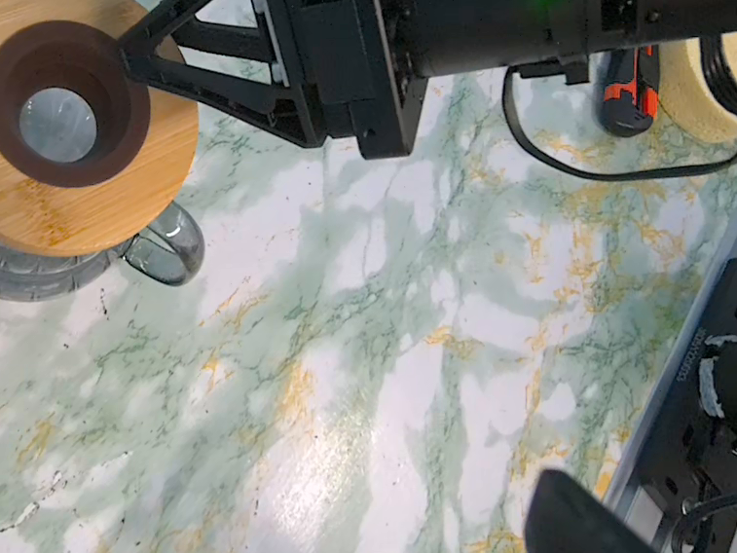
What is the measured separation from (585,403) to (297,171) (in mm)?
229

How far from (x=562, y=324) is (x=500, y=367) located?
0.06 m

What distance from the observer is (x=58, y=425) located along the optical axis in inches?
11.62

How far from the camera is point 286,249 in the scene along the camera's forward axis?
37.5 centimetres

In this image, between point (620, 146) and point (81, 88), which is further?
point (620, 146)

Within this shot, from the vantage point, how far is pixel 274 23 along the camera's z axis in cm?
17.3

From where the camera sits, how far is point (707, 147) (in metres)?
0.60

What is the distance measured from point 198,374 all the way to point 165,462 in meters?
0.04

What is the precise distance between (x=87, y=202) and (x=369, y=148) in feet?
0.33

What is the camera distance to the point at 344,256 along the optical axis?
0.40 meters

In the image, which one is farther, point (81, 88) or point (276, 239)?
point (276, 239)

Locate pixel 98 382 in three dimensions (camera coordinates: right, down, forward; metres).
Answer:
(-0.128, 0.048, 0.308)

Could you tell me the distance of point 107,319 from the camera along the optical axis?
31.3 centimetres

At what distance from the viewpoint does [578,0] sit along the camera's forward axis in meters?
0.17

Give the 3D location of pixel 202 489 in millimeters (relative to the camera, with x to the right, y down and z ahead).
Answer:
(-82, 94, 332)

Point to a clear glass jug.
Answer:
(30, 269)

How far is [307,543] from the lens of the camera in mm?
360

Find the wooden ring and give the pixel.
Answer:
(61, 114)

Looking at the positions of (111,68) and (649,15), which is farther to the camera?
(111,68)
